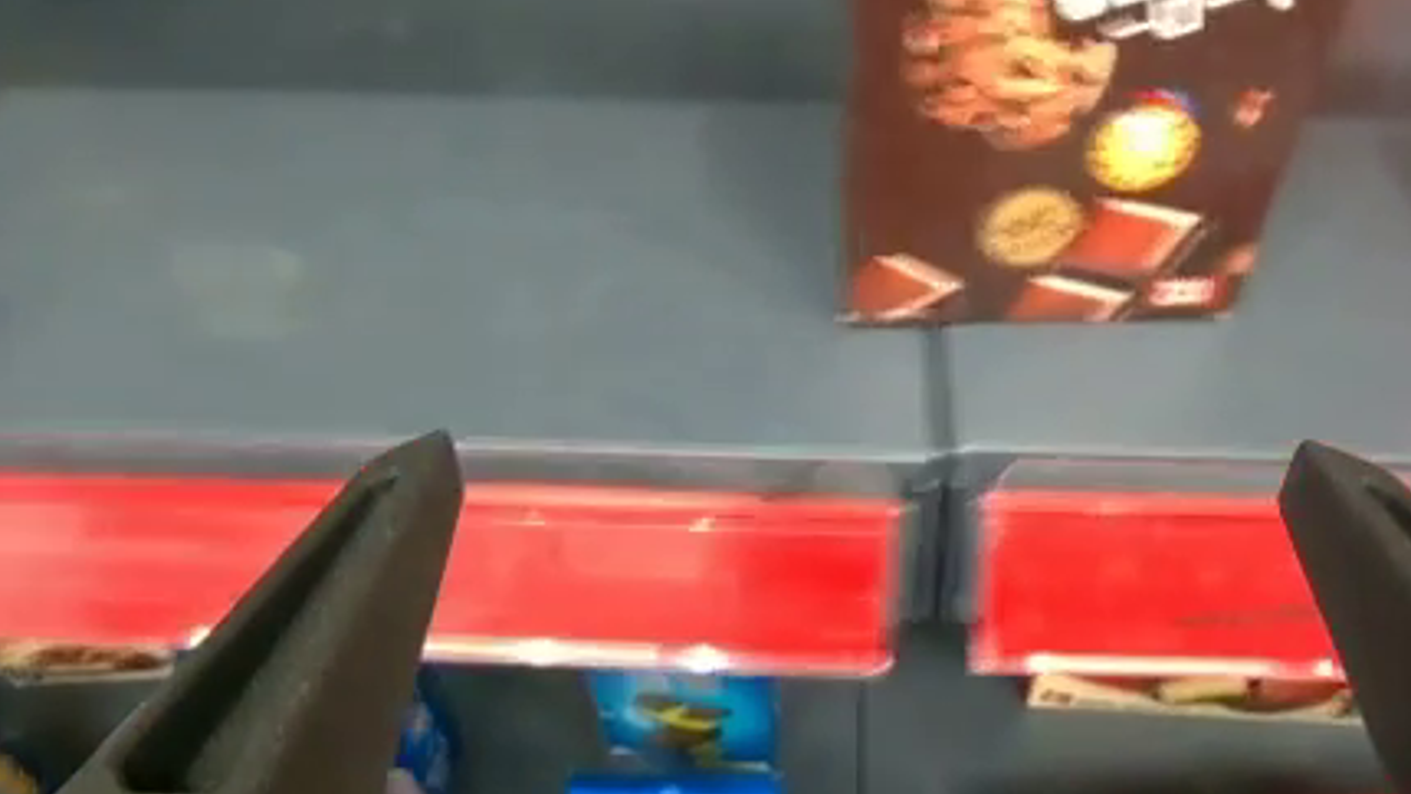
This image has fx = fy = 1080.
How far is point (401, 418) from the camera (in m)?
0.24
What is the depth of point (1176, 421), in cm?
22.6
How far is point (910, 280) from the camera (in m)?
0.24
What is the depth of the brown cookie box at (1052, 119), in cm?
20.9
